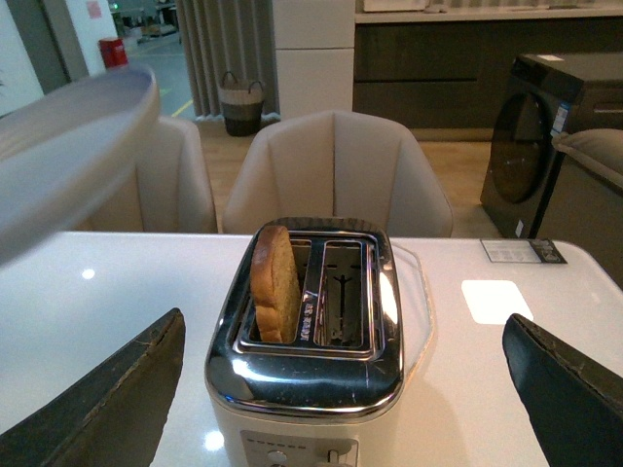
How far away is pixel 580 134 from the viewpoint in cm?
144.0

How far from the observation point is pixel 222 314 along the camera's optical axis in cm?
33.2

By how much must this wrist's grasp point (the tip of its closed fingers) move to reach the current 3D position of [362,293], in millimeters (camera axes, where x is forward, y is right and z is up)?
(250, 38, -27)

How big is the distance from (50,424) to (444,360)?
0.523 metres

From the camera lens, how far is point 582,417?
0.074 meters

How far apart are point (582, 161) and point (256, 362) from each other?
1.555 m

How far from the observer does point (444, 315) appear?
588mm

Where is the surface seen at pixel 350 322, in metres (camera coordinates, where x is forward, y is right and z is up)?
(0.461, 0.047, -0.100)

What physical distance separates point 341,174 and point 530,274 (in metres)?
0.459

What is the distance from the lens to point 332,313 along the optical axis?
1.514 feet

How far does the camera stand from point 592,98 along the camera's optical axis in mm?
1452

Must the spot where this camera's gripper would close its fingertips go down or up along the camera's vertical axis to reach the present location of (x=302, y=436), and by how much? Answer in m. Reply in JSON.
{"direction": "down", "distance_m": 0.121}

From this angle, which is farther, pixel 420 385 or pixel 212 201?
pixel 212 201

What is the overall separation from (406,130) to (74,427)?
3.000 ft

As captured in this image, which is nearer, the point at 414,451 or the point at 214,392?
the point at 214,392

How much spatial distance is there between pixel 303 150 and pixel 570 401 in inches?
34.02

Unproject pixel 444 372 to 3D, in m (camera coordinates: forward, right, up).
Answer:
(0.502, 0.173, -0.175)

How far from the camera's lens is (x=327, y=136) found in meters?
0.915

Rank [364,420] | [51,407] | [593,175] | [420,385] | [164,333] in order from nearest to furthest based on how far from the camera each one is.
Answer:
1. [51,407]
2. [164,333]
3. [364,420]
4. [420,385]
5. [593,175]

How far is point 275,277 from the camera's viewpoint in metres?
0.327

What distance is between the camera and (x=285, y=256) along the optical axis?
0.371m

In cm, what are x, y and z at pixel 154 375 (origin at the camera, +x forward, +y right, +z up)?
(8.2, -3.4, -2.9)

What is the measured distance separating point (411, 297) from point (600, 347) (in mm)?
266

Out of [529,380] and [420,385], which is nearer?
[529,380]

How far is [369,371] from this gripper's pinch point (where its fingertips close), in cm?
19.5

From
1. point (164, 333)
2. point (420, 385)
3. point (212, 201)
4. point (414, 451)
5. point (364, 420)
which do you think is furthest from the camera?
point (212, 201)

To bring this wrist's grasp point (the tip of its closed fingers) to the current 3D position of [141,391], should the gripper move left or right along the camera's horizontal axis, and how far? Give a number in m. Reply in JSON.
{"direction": "left", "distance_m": 0.042}
